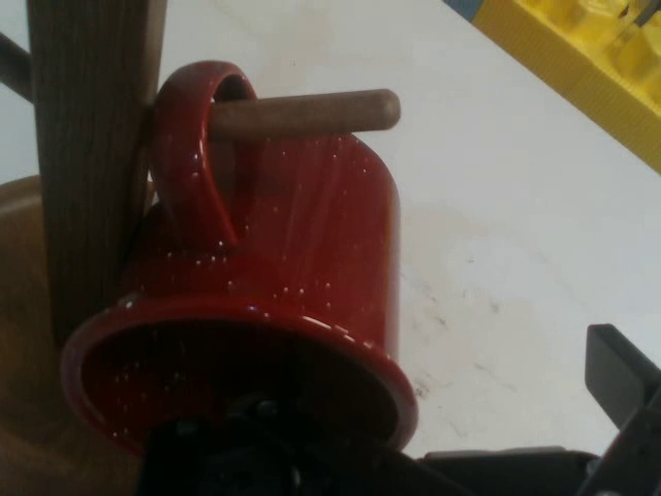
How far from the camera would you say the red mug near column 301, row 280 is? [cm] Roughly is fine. About 15 cm from the camera.
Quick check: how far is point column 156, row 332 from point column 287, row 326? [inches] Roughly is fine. Estimated: 3 in.
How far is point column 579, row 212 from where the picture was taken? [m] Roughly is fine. Looks like 0.42 m.
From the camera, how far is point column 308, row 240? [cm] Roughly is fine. It's about 16 cm away.
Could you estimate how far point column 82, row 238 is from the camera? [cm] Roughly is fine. The camera is 18 cm from point column 82, row 238.
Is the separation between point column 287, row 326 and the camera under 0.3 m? yes
